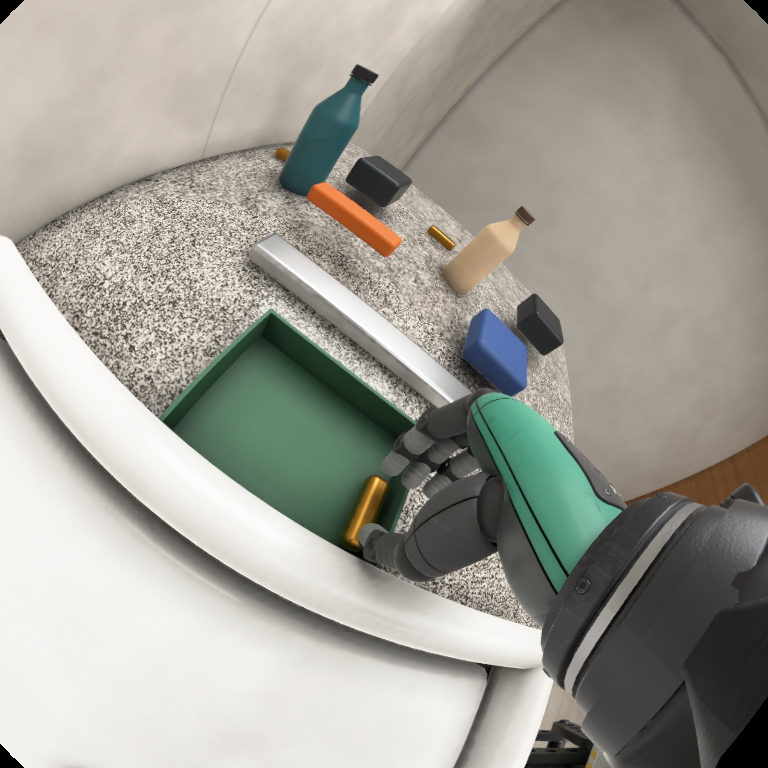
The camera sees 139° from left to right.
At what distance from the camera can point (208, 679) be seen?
0.100 metres

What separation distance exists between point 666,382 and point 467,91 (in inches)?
91.49

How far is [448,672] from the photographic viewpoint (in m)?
0.171

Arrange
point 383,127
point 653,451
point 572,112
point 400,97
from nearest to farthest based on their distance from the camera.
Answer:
point 400,97
point 383,127
point 572,112
point 653,451

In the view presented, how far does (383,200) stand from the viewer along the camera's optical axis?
41.8cm

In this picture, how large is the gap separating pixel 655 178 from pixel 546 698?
206.6 cm

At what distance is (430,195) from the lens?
1.597 meters

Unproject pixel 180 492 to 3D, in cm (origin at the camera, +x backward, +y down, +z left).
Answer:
(-11.5, 4.8, 9.0)

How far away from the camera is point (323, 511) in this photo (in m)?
0.208

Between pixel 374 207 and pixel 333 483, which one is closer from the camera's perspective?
pixel 333 483

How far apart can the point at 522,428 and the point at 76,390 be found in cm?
19.4

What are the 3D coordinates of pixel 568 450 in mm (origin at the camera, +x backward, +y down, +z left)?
(-90, 22, -60)

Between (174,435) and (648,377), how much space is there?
8.543ft

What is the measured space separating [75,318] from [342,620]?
277mm

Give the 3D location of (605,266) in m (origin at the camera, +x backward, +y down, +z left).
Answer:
(-1.456, -0.689, -1.299)

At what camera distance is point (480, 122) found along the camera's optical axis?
120.7 centimetres

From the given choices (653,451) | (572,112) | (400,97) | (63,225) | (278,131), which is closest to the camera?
(63,225)

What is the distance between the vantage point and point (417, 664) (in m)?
0.166

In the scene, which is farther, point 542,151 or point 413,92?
point 542,151

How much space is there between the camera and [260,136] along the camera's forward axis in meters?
0.368

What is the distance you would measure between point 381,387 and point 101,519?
0.249m

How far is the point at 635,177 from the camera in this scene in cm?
104.5

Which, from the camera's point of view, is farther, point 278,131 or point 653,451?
point 653,451
